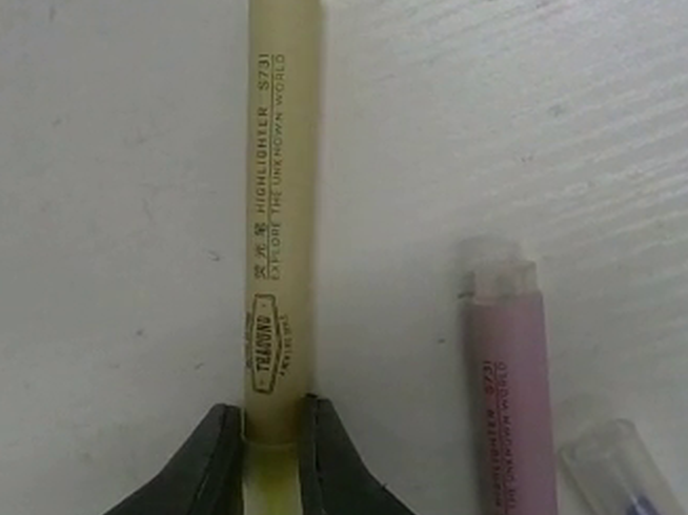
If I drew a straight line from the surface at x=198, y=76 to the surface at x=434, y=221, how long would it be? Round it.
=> 5 cm.
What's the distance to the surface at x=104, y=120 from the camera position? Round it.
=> 15 cm.
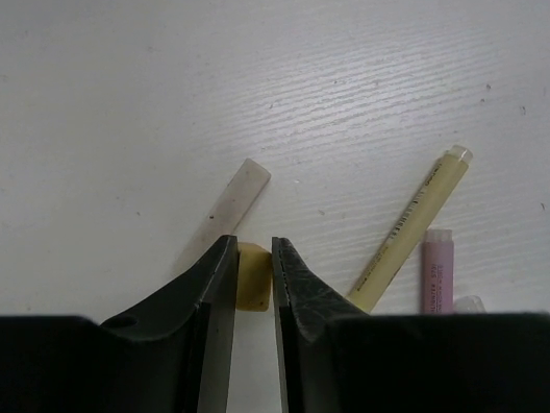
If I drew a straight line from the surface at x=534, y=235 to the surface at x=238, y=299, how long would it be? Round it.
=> 14 cm.
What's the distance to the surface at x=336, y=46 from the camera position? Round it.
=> 18 cm.
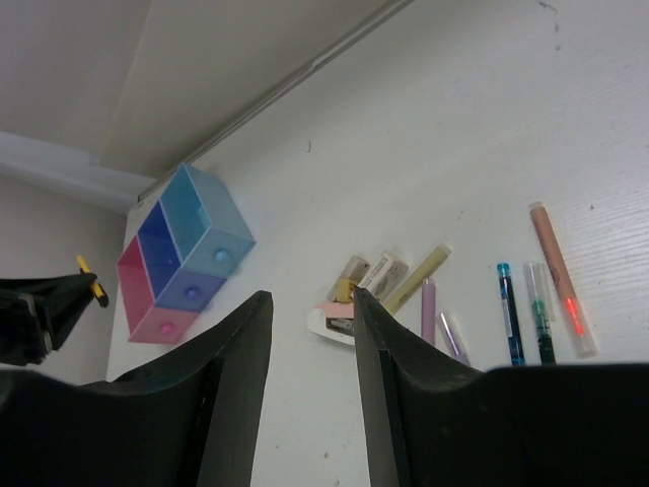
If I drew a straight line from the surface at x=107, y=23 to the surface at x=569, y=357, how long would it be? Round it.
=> 66 cm.
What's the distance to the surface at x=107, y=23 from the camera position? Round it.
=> 54 cm.
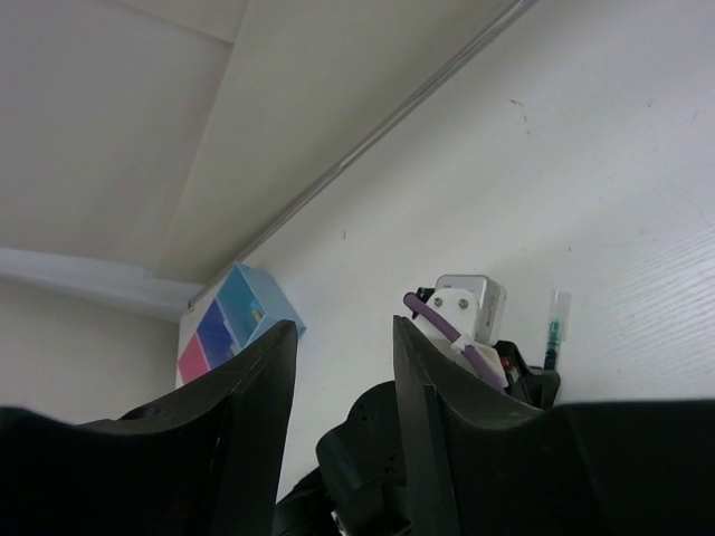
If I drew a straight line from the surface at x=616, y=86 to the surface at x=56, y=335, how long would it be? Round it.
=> 103 cm.
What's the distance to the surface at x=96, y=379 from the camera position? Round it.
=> 89 cm.
